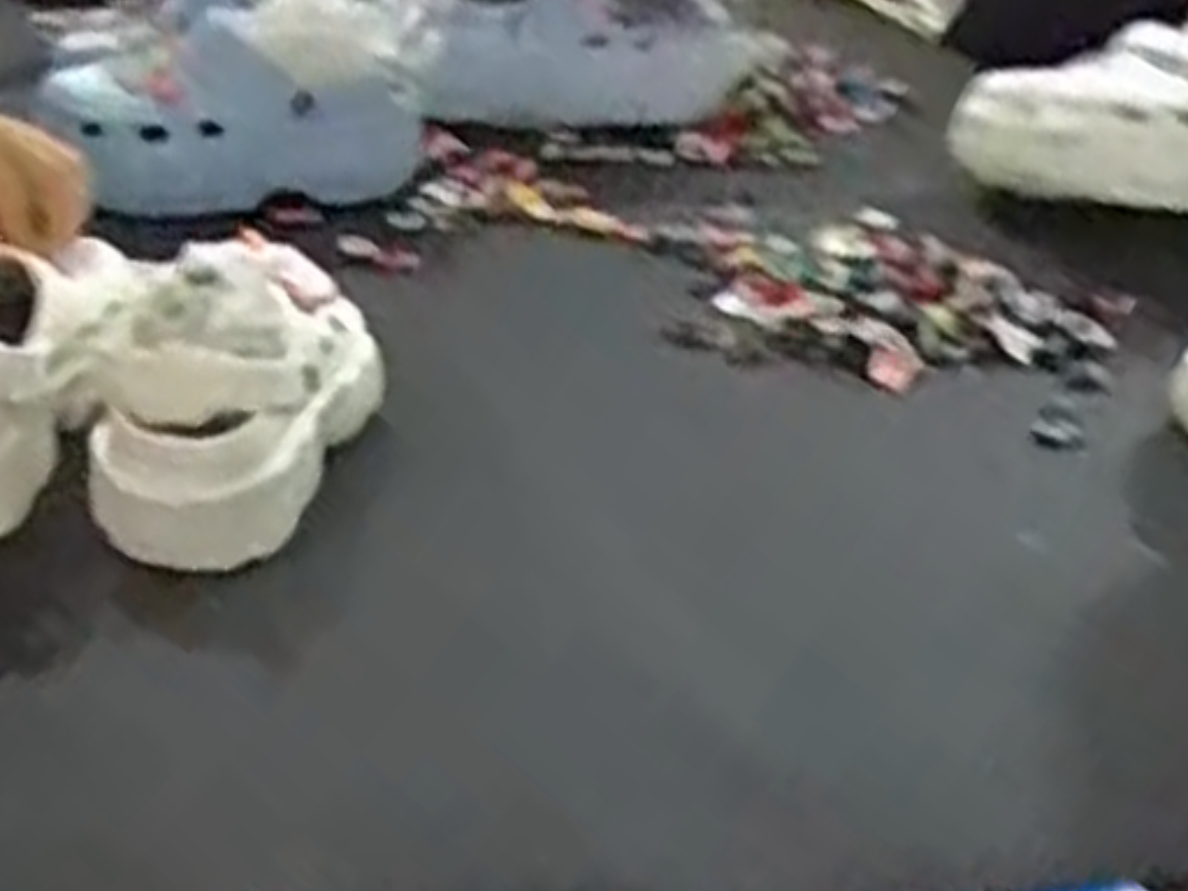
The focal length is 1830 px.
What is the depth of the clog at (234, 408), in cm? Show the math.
Edge pixels: (230, 243), (230, 572)
Physical size ≈ 16.5 cm
Apparent size = 572 − 243 = 329 px
Distance = focal length × physical size / apparent size = 1830 × 16.5 / 329 = 91.8 cm
